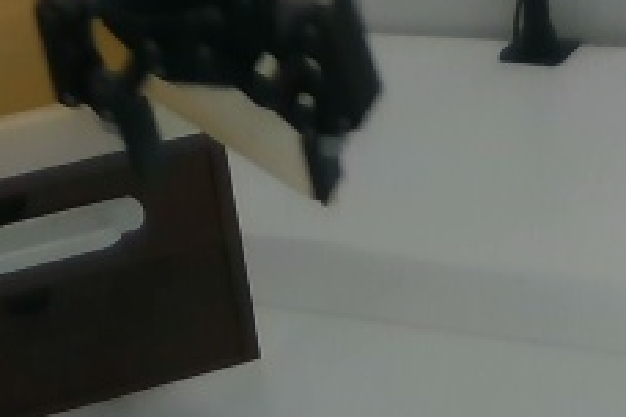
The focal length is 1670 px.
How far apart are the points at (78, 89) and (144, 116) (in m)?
0.04
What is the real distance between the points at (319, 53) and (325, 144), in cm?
5.5
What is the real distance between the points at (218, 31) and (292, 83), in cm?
4.0
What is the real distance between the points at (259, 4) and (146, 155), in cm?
12.0
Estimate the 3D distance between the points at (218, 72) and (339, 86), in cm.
5.3
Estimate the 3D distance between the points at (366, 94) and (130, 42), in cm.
10.5
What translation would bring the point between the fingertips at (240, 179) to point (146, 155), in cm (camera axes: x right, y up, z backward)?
-4.4, 1.2, -0.2
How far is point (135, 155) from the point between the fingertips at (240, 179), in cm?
5.0
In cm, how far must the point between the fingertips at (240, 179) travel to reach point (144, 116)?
5.3
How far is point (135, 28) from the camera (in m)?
0.72
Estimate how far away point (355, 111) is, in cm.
70.4
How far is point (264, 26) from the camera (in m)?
0.69
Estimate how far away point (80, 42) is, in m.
0.74
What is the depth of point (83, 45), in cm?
74.7
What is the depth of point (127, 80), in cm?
73.3
